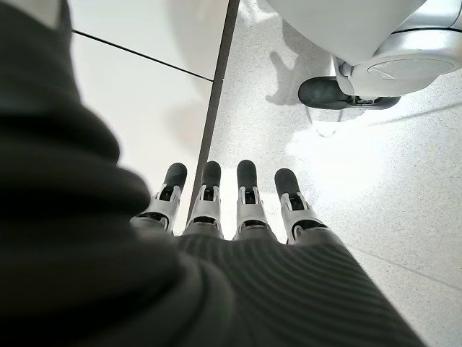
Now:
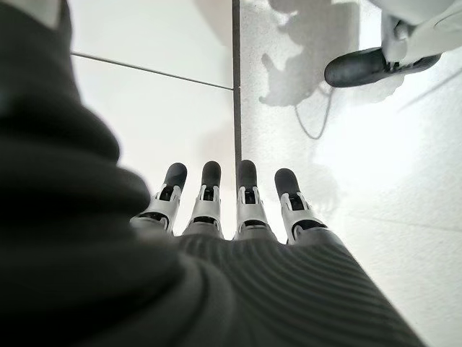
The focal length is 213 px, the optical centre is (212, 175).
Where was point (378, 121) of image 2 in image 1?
[333, 145]
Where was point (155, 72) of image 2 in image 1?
[127, 50]
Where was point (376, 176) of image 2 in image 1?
[319, 192]
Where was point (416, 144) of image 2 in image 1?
[358, 174]
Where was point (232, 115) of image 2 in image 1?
[207, 105]
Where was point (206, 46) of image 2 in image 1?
[190, 33]
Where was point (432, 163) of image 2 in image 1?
[366, 193]
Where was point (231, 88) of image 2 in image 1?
[210, 79]
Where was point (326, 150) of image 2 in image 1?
[284, 159]
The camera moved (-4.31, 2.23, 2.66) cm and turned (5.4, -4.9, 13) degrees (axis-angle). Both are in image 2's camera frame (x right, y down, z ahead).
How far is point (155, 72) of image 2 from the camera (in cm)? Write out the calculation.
In image 1: (127, 50)
Lens distortion: small
With the camera's turn undone = (127, 50) rotated by (-5.4, 4.9, -13) degrees = (129, 97)
Disparity in x = 129 - 155 = -26 px
Pixels from centre = 129 - 212 = -83 px
Depth = (focal length · move right - pixels from centre · move ahead) / disparity = (213 · (-4.31) - (-83) · 2.66) / (-26) = (-918.03 - (-220.78)) / (-26) = -697.25 / (-26) = 26.8 cm
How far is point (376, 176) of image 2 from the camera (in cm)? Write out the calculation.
In image 1: (319, 192)
Lens distortion: small
With the camera's turn undone = (319, 192) rotated by (-5.4, 4.9, -13) degrees = (347, 185)
Disparity in x = 347 - 376 = -29 px
Pixels from centre = 347 - 212 = 135 px
Depth = (focal length · move right - pixels from centre · move ahead) / disparity = (213 · (-4.31) - 135 · 2.66) / (-29) = (-918.03 - 359.1) / (-29) = -1277.13 / (-29) = 44.0 cm
